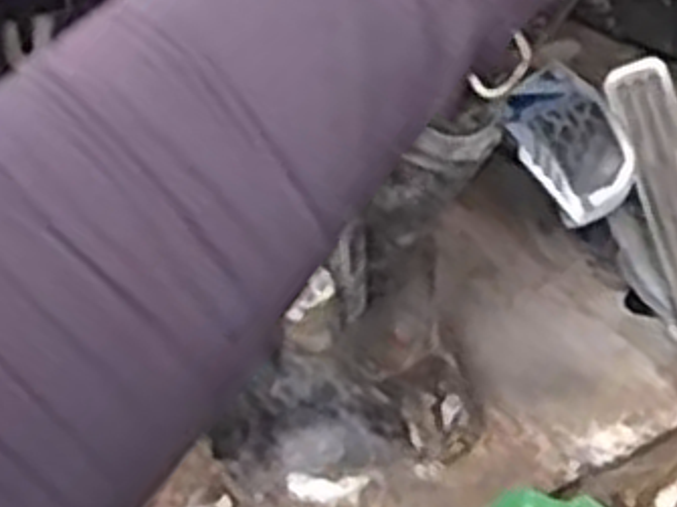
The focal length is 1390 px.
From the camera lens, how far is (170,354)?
0.277 meters

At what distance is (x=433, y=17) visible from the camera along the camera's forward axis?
10.31 inches

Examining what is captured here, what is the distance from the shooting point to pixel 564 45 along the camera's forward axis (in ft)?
3.080

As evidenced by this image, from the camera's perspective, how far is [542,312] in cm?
86.5

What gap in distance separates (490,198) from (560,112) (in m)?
0.228

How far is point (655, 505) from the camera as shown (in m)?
0.761

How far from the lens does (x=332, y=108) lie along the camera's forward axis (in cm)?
26.6

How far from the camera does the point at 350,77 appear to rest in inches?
10.42

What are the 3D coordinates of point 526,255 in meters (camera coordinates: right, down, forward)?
(0.124, 0.001, 0.912)

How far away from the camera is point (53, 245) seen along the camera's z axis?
0.880 ft

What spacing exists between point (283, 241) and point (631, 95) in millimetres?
592

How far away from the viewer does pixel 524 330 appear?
2.779ft

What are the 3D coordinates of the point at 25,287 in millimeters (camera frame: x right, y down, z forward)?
(-60, 6, 270)

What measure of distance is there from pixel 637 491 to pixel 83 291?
552mm

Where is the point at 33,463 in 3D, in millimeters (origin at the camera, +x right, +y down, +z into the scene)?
(-60, 41, 276)
